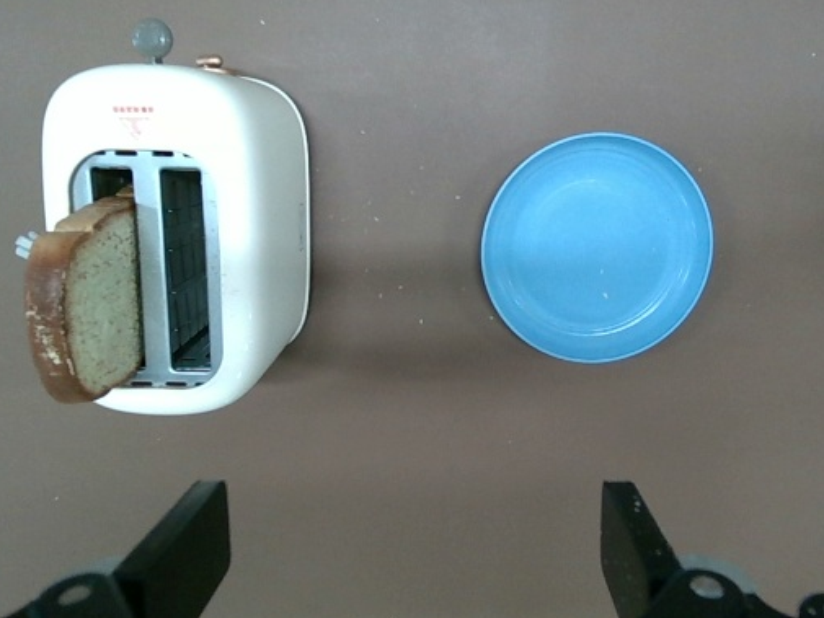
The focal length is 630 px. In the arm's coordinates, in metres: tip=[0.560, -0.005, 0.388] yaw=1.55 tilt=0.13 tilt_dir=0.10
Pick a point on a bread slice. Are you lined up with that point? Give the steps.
Bread slice: pixel (84, 264)
Going straight down, the gripper lands at: (437, 230)
Offset right in the picture ≈ -0.185 m
Offset up in the picture ≈ 0.023 m, after correcting for the viewing angle (in raw pixels, the point is below the landing spot)
Picture right, in the arm's axes = (cos(yaw), sin(yaw)) = (cos(1.55), sin(1.55)) = (0.021, 1.000)
Picture up, in the arm's axes = (-sin(yaw), cos(yaw)) = (-1.000, 0.021)
Move = offset right × picture right + offset up × picture up = -0.185 × (0.021, 1.000) + 0.023 × (-1.000, 0.021) = (-0.027, -0.185) m
New position = tip + move = (0.560, -0.005) + (-0.027, -0.185) = (0.533, -0.190) m
Length of the move = √((-0.027)² + (-0.185)²) = 0.187 m
Lined up (within 0.02 m)? 0.187 ≥ 0.02, so no
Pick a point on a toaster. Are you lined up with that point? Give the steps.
Toaster: pixel (208, 141)
Going straight down, the gripper lands at: (437, 230)
Offset right in the picture ≈ -0.134 m
Offset up in the picture ≈ 0.085 m
Picture right, in the arm's axes = (cos(yaw), sin(yaw)) = (cos(1.55), sin(1.55)) = (0.021, 1.000)
Picture up, in the arm's axes = (-sin(yaw), cos(yaw)) = (-1.000, 0.021)
Move = offset right × picture right + offset up × picture up = -0.134 × (0.021, 1.000) + 0.085 × (-1.000, 0.021) = (-0.088, -0.132) m
New position = tip + move = (0.560, -0.005) + (-0.088, -0.132) = (0.472, -0.137) m
Length of the move = √((-0.088)² + (-0.132)²) = 0.159 m
Lined up (within 0.02 m)? 0.159 ≥ 0.02, so no
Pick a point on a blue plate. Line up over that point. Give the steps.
Blue plate: pixel (599, 227)
Going straight down, the gripper lands at: (437, 230)
Offset right in the picture ≈ 0.140 m
Offset up in the picture ≈ 0.000 m
Picture right, in the arm's axes = (cos(yaw), sin(yaw)) = (cos(1.55), sin(1.55)) = (0.021, 1.000)
Picture up, in the arm's axes = (-sin(yaw), cos(yaw)) = (-1.000, 0.021)
Move = offset right × picture right + offset up × picture up = 0.140 × (0.021, 1.000) + 0.000 × (-1.000, 0.021) = (0.003, 0.140) m
New position = tip + move = (0.560, -0.005) + (0.003, 0.140) = (0.563, 0.135) m
Length of the move = √(0.003² + 0.140²) = 0.140 m
Lined up already (within 0.02 m)? 0.140 ≥ 0.02, so no
